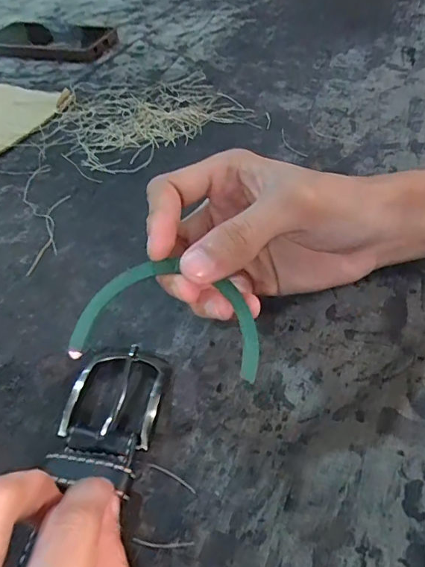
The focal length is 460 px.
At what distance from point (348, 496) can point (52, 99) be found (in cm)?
44.0

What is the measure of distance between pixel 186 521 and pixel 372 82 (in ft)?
1.36

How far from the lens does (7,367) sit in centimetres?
25.4

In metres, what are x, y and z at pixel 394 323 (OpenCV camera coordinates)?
(0.101, 0.022, 0.253)

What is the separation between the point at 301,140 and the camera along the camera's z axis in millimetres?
381

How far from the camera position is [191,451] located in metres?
0.21

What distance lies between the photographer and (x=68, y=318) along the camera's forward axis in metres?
0.27

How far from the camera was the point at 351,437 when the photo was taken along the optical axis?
21.0 centimetres

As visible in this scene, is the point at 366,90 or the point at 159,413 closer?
the point at 159,413

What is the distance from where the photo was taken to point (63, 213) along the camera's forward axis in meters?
0.34

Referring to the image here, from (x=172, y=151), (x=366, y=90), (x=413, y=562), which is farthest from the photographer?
(x=366, y=90)

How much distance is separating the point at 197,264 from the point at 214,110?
10.94 inches

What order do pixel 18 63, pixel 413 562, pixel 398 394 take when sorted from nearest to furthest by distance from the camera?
pixel 413 562 < pixel 398 394 < pixel 18 63

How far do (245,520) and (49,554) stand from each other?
89 mm

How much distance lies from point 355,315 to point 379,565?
0.12m

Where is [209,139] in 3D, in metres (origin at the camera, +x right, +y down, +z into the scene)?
(-0.003, -0.125, 0.390)

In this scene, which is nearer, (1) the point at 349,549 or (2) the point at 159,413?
(1) the point at 349,549

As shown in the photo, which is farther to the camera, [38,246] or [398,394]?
[38,246]

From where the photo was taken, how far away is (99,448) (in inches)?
8.25

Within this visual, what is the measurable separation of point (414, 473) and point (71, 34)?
581mm

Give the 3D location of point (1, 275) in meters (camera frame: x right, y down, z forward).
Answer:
(-0.139, -0.005, 0.303)

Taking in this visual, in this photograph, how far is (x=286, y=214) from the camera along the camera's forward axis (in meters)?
0.18

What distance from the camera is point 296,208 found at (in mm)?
184
